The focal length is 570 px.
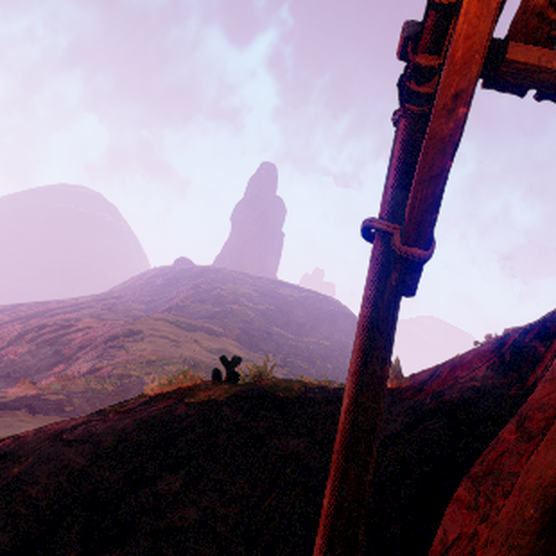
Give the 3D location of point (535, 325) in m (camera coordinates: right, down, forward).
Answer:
(3.22, 0.56, 6.99)

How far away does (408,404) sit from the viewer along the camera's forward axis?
6479mm

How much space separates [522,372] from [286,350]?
62.7 m

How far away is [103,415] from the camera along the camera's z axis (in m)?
7.23

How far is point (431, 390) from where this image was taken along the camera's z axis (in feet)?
21.9

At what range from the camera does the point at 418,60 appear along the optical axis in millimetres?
3414

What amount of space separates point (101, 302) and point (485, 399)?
78.7 m

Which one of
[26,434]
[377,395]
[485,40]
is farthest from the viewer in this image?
[26,434]

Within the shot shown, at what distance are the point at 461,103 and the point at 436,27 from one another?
0.51m

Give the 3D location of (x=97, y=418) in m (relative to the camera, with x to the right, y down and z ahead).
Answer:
(-1.95, 1.48, 7.08)

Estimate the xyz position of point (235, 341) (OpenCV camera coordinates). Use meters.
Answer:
(-4.12, 6.34, 65.90)

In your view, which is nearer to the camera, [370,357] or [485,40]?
[485,40]

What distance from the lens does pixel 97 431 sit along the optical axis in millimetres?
6649

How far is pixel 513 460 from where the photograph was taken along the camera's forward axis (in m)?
3.91

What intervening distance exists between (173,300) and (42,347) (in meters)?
22.7

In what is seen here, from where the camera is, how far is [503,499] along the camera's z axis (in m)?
3.72

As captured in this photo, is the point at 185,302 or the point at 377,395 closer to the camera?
the point at 377,395

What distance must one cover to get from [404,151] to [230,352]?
5665cm

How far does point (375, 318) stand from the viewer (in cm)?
373

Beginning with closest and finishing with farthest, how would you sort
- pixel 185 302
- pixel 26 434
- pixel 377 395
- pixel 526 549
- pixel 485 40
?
pixel 485 40, pixel 526 549, pixel 377 395, pixel 26 434, pixel 185 302

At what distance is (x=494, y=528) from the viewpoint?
3.42 metres

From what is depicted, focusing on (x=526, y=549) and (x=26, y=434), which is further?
(x=26, y=434)

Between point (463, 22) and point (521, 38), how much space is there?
35.2 inches
